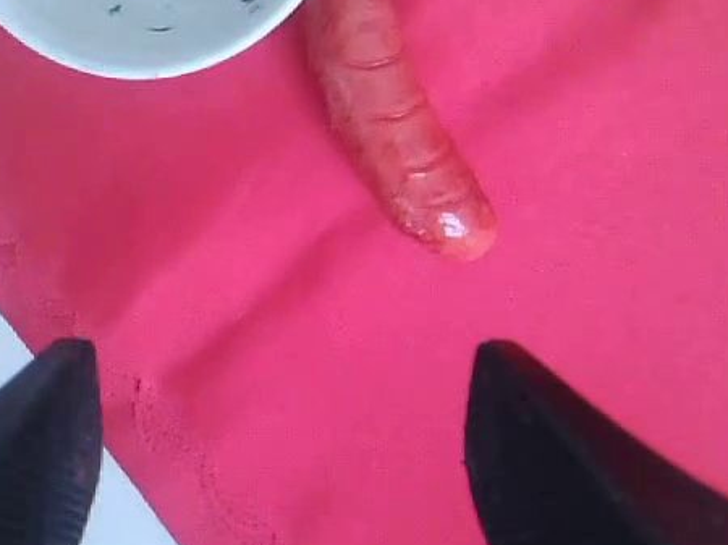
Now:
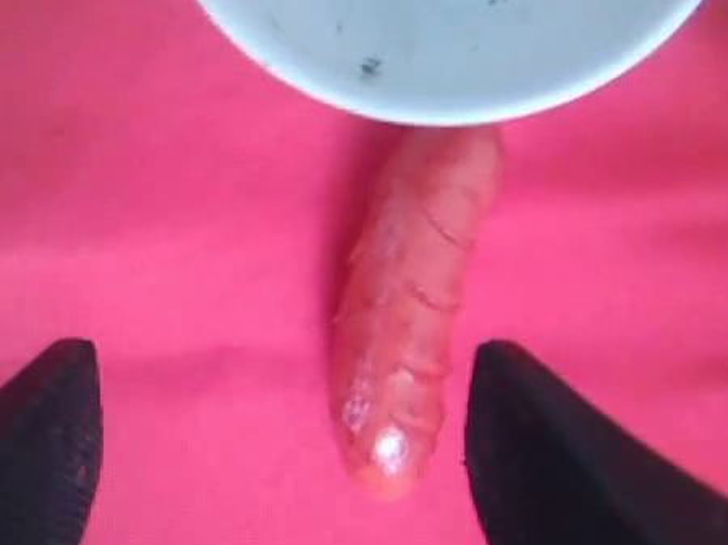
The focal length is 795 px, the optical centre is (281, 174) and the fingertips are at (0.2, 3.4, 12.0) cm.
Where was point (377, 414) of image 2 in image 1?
[421, 213]
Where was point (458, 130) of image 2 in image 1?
out of view
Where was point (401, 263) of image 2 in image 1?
[356, 109]
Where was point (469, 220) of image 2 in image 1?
[382, 43]
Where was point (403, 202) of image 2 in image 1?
[331, 68]
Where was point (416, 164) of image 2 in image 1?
[320, 36]
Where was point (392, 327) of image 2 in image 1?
[383, 153]
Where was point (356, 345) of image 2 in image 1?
[374, 180]
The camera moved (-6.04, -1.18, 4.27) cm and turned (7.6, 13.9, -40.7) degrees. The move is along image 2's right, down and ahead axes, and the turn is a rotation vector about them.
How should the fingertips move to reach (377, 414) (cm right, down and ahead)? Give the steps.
In image 1: (421, 213)
Lens distortion: small
Corrected for the turn = (421, 213) rotated by (-7.6, -13.9, 40.7) degrees = (146, 328)
Disparity in x = 146 − 377 = -231 px
Pixels from centre = 146 − 281 = -135 px
Depth = (focal length × move right − pixels from centre × move ahead) / disparity = (795 × (-6.04) − (-135) × 4.27) / (-231) = (-4801.8 − (-576.45)) / (-231) = -4225.35 / (-231) = 18.3 cm
Right of the camera = (x − centre x) × depth / focal length = (377 − 281) × 18.3 / 795 = 2.2 cm
Down from the camera = (y − centre y) × depth / focal length = (414 − 174) × 18.3 / 795 = 5.5 cm
Offset = (right, down, depth) − fingertips = (2.2, 5.5, 18.3) − (0.2, 3.4, 12.0) = (2.0, 2.1, 6.3) cm
Between the fingers? no
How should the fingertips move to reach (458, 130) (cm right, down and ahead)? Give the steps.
In image 1: out of view, so can't triangulate
Estimated depth ≈ 19.3 cm
Right of the camera = (x − centre x) × depth / focal length = (458 − 281) × 19.3 / 795 = 4.3 cm
Down from the camera = (y − centre y) × depth / focal length = (130 − 174) × 19.3 / 795 = -1.1 cm
Offset = (right, down, depth) − fingertips = (4.3, -1.1, 19.3) − (0.2, 3.4, 12.0) = (4.1, -4.5, 7.3) cm
Between the fingers? no
